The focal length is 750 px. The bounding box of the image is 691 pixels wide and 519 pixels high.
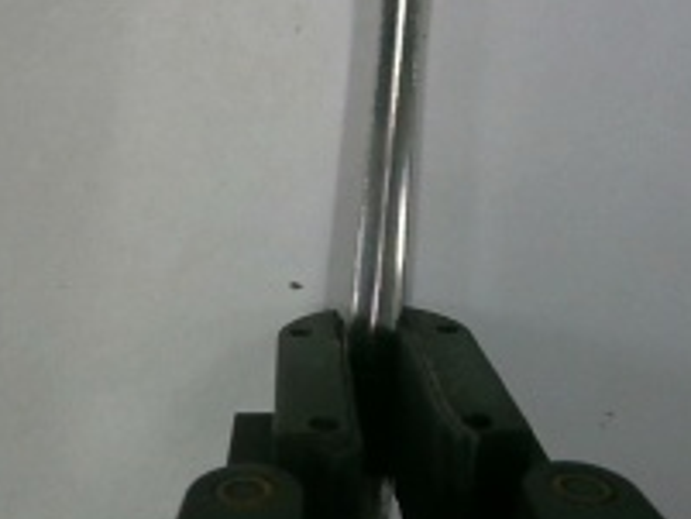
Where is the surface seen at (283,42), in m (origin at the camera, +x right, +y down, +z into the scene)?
(-0.009, -0.030, 0.106)

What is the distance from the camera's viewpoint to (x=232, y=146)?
4.19 inches

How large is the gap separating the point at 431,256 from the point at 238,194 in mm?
29

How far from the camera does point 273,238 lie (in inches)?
4.22

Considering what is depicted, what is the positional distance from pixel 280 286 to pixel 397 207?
0.020 m

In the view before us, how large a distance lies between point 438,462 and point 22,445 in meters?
0.067

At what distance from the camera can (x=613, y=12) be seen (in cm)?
10.7

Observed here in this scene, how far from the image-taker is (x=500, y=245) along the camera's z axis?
0.109 m

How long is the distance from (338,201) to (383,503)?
42 mm

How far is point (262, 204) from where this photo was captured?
0.351 ft

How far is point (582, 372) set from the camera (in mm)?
110

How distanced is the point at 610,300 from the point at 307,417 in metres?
0.056

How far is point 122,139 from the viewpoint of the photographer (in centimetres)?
10.6

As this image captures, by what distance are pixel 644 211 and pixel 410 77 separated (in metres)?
0.038

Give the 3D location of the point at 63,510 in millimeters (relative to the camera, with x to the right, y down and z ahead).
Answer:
(-43, 38, 108)

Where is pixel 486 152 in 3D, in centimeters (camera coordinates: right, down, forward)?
(2.0, -1.5, 10.8)

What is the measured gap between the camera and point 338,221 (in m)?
0.107

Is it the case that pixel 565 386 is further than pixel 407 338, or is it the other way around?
pixel 565 386

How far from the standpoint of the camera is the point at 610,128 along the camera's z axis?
0.355ft
